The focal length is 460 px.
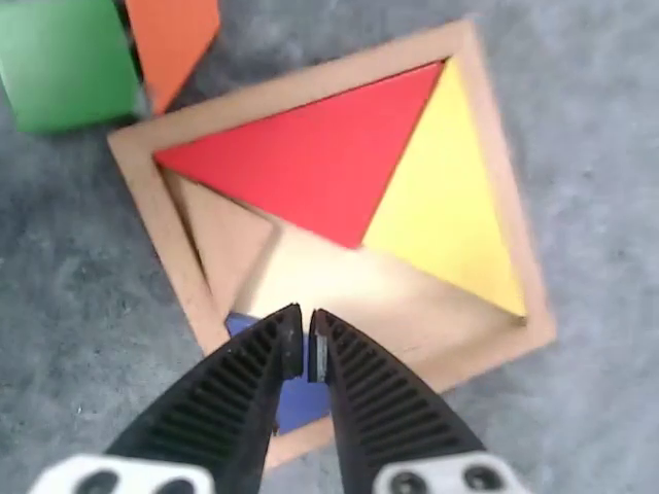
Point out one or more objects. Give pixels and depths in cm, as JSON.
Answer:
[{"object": "red triangle", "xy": [310, 154], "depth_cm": 14.8}, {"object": "square tray", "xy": [288, 97], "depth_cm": 14.5}, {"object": "yellow triangle", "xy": [442, 205], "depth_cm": 16.0}, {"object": "green square", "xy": [67, 63], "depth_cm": 12.7}]

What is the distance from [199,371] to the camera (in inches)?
3.83

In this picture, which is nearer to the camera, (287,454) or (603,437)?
(287,454)

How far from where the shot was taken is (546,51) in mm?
170

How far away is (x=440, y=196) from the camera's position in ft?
0.522

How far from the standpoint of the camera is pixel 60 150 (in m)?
0.141

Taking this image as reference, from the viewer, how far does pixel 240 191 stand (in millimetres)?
145

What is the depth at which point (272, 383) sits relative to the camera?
105mm

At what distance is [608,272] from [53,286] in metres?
0.203

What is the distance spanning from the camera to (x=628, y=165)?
0.184m

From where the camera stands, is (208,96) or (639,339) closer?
(208,96)

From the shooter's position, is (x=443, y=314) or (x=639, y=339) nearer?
(x=443, y=314)

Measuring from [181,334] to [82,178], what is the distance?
58 mm

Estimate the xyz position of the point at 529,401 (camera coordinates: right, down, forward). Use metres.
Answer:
(0.077, 0.063, 0.189)

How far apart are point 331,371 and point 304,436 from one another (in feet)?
0.227

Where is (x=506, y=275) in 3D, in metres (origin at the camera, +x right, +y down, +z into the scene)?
(0.060, 0.010, 0.169)

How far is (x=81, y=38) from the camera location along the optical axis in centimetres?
12.7

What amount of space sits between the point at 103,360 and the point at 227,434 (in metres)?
0.089
